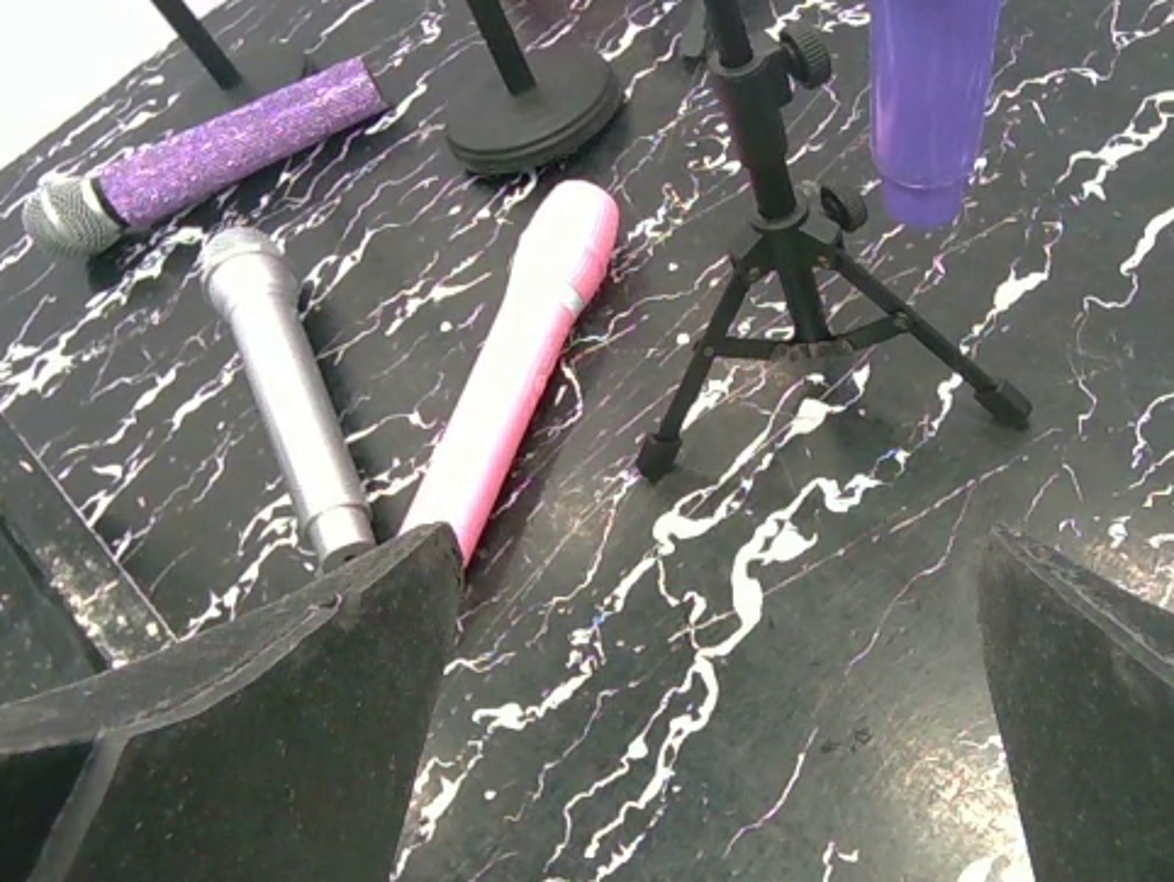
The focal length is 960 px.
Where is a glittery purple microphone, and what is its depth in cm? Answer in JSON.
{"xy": [74, 215], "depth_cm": 59.4}
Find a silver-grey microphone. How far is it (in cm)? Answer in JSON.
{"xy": [252, 286], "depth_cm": 50.5}
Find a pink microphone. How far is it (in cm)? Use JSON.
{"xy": [566, 244], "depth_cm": 46.3}
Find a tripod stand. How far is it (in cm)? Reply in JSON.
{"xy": [800, 220], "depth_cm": 34.9}
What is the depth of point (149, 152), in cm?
60.6
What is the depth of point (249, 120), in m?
0.608
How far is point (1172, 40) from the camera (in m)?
0.491
